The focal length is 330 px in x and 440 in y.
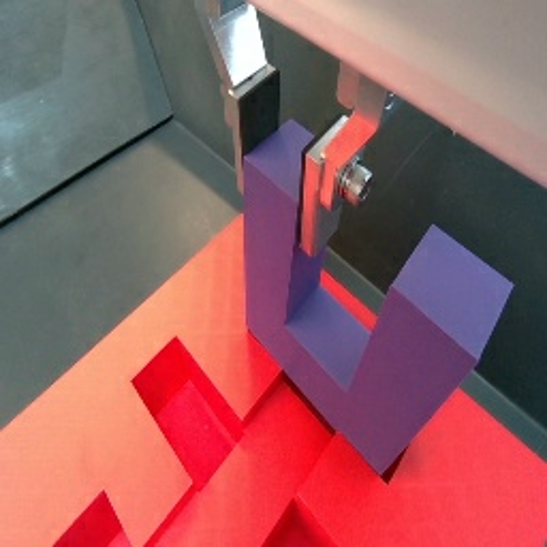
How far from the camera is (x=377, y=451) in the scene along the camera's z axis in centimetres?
16.3

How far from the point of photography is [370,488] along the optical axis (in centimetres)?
16.8

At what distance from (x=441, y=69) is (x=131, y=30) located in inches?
17.93

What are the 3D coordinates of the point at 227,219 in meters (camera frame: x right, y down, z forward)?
(-0.041, -0.042, 0.344)

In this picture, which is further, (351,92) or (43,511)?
(43,511)

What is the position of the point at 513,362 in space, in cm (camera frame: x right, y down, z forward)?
(17.7, 4.8, 23.7)

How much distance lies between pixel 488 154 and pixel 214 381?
20.5cm

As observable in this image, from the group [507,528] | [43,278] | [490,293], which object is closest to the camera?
[490,293]

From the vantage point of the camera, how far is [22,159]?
1.156 feet

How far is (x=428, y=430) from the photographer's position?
0.595 feet

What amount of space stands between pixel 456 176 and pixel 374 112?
164 millimetres

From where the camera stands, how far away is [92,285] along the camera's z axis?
11.94 inches

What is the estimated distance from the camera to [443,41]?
63 millimetres

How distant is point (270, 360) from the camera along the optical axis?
207 millimetres

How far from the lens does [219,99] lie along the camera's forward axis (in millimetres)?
365

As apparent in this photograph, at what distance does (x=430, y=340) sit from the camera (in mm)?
108

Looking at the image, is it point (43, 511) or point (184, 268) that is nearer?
point (43, 511)

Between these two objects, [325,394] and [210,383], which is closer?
[325,394]

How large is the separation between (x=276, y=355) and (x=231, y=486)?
0.059 metres

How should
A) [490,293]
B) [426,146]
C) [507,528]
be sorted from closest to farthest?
[490,293]
[507,528]
[426,146]

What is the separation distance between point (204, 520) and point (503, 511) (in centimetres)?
14.8

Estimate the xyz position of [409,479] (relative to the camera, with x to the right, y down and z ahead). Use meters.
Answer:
(0.073, 0.079, 0.169)

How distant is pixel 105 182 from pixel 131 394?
245mm
